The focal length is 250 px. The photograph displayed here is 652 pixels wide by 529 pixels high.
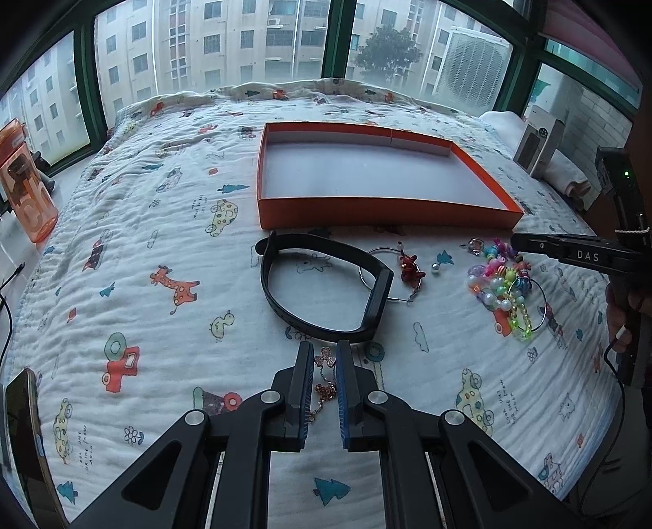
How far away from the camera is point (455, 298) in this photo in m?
0.179

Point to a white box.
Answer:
(537, 147)

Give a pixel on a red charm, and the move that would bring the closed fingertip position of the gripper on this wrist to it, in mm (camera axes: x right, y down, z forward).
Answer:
[412,268], offset (63, -46, 47)

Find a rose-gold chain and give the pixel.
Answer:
(324, 359)

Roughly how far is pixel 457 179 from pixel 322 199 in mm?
241

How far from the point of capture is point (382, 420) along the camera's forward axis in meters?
0.070

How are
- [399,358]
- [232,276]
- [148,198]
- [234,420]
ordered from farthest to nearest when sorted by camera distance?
[148,198], [232,276], [399,358], [234,420]

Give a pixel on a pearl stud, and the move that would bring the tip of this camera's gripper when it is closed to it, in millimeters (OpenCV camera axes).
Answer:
(436, 268), offset (89, -47, 59)

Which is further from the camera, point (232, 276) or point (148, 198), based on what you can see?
point (148, 198)

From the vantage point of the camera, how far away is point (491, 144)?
0.484m

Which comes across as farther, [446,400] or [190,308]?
[190,308]

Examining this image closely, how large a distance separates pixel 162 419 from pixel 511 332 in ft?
0.847

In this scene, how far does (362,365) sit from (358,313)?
0.036 metres

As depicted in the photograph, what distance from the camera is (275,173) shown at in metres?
0.254

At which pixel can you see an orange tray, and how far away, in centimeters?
[383,212], 20.5 centimeters

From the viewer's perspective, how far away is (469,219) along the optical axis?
226 millimetres

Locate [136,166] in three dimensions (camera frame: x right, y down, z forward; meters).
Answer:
(-0.273, -0.168, 0.253)

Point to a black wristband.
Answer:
(277, 301)

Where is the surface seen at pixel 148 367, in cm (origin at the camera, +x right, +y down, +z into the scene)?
(-11.3, 5.4, 12.3)

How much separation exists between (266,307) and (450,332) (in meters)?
0.129

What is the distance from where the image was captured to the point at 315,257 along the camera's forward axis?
0.188 metres

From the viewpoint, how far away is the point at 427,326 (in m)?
0.162

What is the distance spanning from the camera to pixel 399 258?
0.628 feet
